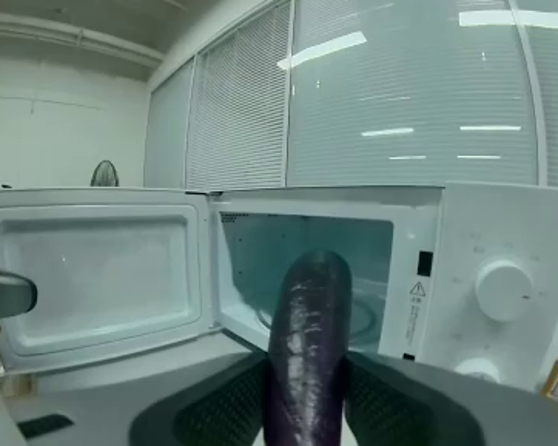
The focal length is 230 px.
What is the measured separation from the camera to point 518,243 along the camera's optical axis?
10.5 cm

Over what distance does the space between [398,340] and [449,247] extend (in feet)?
0.355

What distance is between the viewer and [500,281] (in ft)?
0.344

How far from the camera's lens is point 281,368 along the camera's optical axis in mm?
95

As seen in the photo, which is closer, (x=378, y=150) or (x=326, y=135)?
(x=378, y=150)

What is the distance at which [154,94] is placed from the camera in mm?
2420

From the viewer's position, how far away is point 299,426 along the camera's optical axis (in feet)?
0.248

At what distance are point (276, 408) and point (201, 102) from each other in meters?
2.056

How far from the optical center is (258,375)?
0.093 meters

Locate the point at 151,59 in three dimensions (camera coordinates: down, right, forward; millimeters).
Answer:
(-1936, -1531, 2336)

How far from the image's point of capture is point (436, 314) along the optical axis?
0.482ft

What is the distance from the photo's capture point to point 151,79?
2.509 m

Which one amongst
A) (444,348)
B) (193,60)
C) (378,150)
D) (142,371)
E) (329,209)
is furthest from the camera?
(193,60)

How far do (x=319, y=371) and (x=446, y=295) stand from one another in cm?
11.8

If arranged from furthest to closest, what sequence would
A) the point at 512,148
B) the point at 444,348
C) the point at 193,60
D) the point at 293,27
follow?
1. the point at 193,60
2. the point at 293,27
3. the point at 512,148
4. the point at 444,348

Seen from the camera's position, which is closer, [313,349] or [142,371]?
[313,349]

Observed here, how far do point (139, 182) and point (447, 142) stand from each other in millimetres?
2926

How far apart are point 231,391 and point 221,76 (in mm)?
1936

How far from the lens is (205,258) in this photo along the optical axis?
37.6 cm

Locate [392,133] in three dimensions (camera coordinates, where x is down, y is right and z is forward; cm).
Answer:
(-35.7, 43.4, 82.1)

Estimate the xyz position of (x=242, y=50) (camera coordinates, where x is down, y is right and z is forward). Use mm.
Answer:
(-1188, -269, 1425)

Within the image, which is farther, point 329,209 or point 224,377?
point 329,209

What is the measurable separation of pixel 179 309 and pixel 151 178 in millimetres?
2424
